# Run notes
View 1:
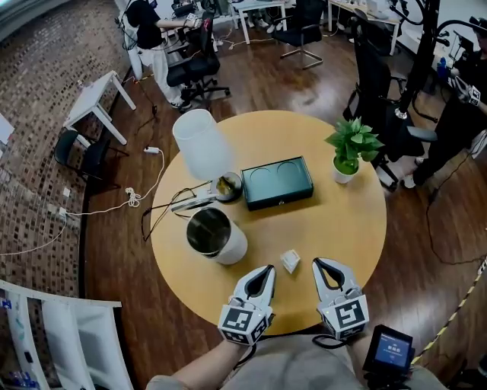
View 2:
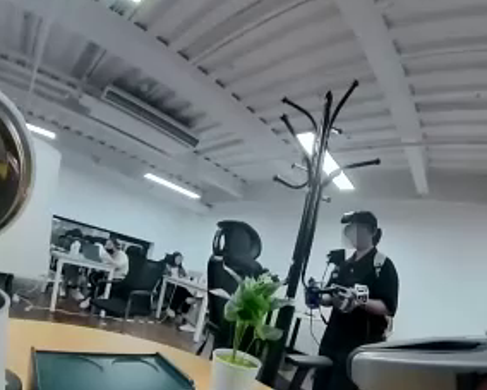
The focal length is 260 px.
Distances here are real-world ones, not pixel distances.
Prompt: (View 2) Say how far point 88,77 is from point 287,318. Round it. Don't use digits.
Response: three hundred fifty-eight centimetres

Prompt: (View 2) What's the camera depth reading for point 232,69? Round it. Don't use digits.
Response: two hundred sixty-three centimetres

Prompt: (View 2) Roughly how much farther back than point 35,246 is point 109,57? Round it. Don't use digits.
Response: two hundred thirty-five centimetres

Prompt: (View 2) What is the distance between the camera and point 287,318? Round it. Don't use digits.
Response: seventy-three centimetres

